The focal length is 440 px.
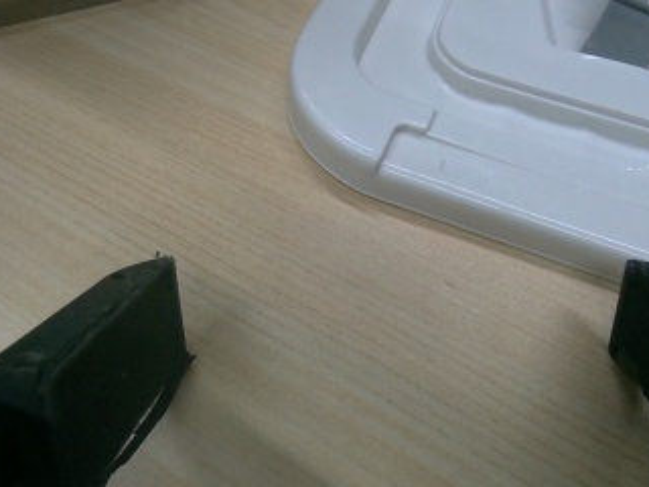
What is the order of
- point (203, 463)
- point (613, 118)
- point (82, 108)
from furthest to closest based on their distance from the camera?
1. point (82, 108)
2. point (613, 118)
3. point (203, 463)

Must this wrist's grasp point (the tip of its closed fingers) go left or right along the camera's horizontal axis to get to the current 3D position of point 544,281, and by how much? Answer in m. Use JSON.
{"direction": "right", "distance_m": 0.035}

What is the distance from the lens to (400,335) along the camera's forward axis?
97 millimetres

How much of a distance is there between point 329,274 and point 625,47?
0.10 m

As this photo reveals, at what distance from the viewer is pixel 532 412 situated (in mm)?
87

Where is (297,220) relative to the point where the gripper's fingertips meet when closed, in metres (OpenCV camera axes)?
(-0.024, -0.012, 0.001)

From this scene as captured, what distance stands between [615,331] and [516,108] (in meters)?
0.06

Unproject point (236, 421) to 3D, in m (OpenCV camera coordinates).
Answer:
(-0.018, 0.036, 0.091)

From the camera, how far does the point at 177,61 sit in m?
0.14

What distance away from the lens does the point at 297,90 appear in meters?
0.12

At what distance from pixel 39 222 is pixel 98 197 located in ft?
0.05

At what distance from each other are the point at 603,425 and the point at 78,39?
18.4 cm

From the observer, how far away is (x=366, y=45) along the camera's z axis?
127mm

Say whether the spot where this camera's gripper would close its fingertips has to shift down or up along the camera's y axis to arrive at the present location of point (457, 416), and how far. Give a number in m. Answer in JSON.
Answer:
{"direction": "down", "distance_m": 0.029}

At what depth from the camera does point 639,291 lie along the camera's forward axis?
7.3 centimetres

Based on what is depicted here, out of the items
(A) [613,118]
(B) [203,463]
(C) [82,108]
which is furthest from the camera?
(C) [82,108]

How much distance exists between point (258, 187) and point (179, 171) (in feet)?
0.07

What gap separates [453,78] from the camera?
119 millimetres

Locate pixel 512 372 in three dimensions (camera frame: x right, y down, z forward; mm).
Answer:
(40, 27, 91)

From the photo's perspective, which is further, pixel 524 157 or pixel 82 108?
pixel 82 108

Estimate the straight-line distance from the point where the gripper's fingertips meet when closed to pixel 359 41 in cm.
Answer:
6.5

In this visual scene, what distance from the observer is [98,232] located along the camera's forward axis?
11.4 centimetres

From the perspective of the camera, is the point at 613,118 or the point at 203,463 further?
the point at 613,118

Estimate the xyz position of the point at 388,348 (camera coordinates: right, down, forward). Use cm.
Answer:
(1.4, 2.3, 9.6)

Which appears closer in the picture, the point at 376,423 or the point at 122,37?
the point at 376,423

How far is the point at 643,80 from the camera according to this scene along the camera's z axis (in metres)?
0.11

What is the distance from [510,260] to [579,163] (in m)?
0.03
